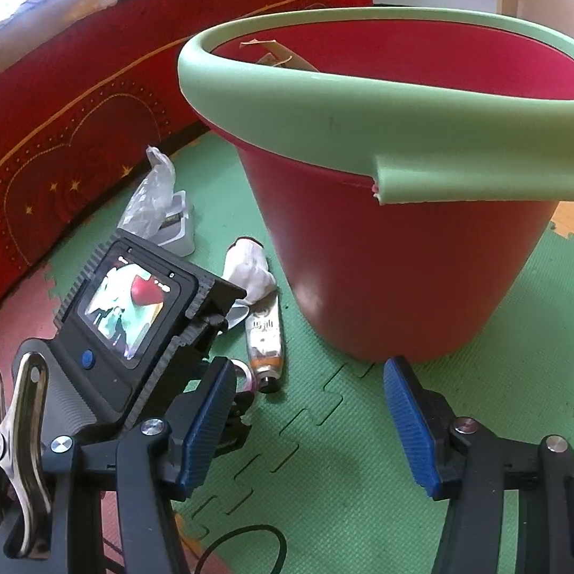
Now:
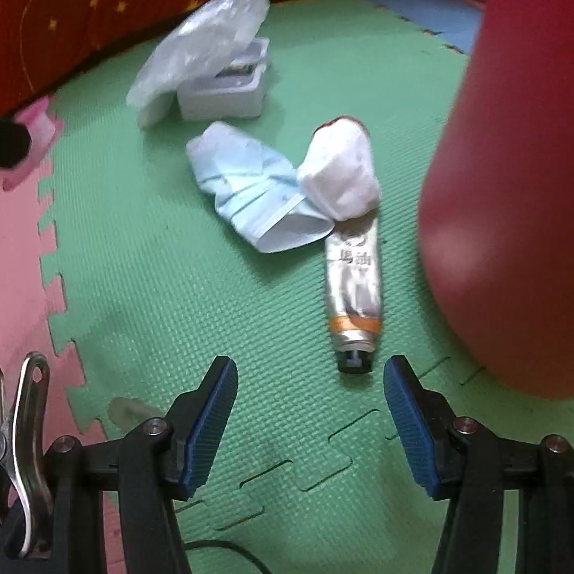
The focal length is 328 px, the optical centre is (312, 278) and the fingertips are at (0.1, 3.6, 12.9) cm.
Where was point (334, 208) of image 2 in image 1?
[245, 298]
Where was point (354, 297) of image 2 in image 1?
[262, 346]
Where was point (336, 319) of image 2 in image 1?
[253, 361]
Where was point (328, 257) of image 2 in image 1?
[247, 328]
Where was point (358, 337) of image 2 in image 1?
[266, 369]
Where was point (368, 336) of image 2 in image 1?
[272, 367]
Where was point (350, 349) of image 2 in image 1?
[263, 377]
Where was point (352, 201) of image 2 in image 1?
[253, 290]
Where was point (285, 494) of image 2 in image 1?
[264, 477]
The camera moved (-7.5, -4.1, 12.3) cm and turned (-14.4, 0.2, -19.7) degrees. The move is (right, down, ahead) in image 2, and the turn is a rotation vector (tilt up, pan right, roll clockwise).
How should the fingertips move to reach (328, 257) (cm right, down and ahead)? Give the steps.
Same point in image 1: (247, 328)
Lens distortion: small
With the camera's turn undone = (247, 328) rotated by (14.4, -0.2, 19.7) degrees = (247, 222)
Shift in x = 247 - 328 = -81 px
Pixels from centre = 247 - 312 = -65 px
Depth = (focal length * move right - pixels from centre * move ahead) / shift = (328 * (-7.5) - (-65) * 12.3) / (-81) = (-2460 - (-799.5)) / (-81) = -1660.5 / (-81) = 20.5 cm
Right of the camera = (x - centre x) * depth / focal length = (328 - 312) * 20.5 / 328 = 1.0 cm
Down from the camera = (y - centre y) * depth / focal length = (257 - 278) * 20.5 / 328 = -1.3 cm
From the fingertips = (right, down, depth) - fingertips = (1.0, -1.3, 20.5) - (0.1, 3.6, 12.9) = (0.9, -4.9, 7.6) cm
If I closed now, would that point be between the fingertips? no
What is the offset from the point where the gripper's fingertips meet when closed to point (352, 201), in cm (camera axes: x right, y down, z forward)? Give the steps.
Same point in image 1: (253, 290)
Lens distortion: small
With the camera's turn undone = (253, 290) rotated by (14.4, -0.2, 19.7) degrees = (264, 186)
Shift in x = 264 - 352 = -88 px
Pixels from centre = 264 - 312 = -48 px
Depth = (focal length * move right - pixels from centre * move ahead) / shift = (328 * (-7.5) - (-48) * 12.3) / (-88) = (-2460 - (-590.4)) / (-88) = -1869.6 / (-88) = 21.2 cm
Right of the camera: about 2.7 cm
Down from the camera: about -5.1 cm
From the fingertips = (right, down, depth) - fingertips = (2.7, -5.1, 21.2) - (0.1, 3.6, 12.9) = (2.6, -8.7, 8.3) cm
If I closed now, would that point be between the fingertips? no
